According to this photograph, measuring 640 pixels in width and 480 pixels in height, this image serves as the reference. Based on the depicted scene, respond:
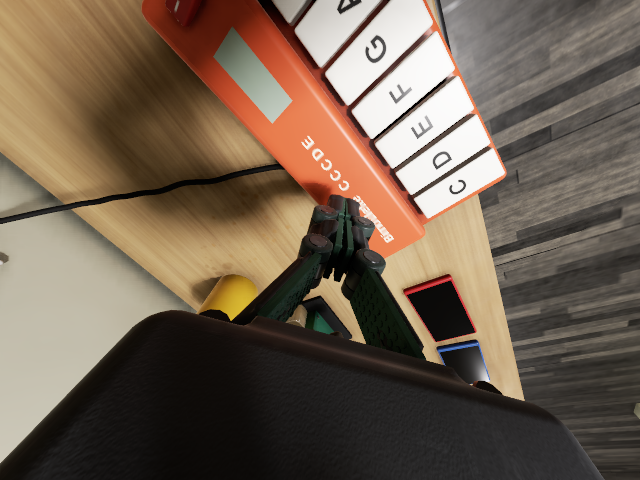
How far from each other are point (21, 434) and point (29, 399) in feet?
0.10

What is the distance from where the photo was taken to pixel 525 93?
830 mm

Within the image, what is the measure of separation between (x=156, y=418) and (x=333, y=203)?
143 mm

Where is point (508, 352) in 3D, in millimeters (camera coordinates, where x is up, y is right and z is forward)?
(-204, 342, 409)

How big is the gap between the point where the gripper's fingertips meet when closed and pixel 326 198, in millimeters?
63

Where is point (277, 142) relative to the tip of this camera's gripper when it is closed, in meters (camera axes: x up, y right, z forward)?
(0.072, -0.053, 0.031)

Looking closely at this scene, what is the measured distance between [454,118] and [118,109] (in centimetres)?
33.1

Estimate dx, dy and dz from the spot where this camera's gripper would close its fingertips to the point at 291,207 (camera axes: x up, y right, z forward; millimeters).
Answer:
(26, -51, 117)

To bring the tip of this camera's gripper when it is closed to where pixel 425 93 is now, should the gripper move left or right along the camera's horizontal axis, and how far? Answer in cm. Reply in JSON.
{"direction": "right", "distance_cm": 6.8}

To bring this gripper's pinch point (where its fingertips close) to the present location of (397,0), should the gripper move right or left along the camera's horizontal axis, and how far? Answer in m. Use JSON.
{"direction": "right", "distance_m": 0.037}

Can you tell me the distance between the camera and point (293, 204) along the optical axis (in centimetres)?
28.3

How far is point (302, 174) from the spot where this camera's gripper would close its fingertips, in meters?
0.07

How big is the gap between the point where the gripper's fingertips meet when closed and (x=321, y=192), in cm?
6.4

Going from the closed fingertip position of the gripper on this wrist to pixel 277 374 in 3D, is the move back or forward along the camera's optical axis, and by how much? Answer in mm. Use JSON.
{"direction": "back", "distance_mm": 130}

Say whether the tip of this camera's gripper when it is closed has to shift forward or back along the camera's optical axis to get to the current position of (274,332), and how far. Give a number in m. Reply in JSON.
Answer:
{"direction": "back", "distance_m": 0.119}

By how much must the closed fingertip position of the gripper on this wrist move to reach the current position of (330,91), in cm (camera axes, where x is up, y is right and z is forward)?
(11.2, -0.6, 2.3)

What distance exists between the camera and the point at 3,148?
27.7 cm

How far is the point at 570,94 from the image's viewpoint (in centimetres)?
82.0

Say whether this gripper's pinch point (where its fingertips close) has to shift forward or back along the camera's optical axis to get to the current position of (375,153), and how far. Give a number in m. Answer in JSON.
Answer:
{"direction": "forward", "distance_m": 0.048}

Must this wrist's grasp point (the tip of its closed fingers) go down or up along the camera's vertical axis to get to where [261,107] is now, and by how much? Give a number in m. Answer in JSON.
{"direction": "up", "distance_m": 0.094}
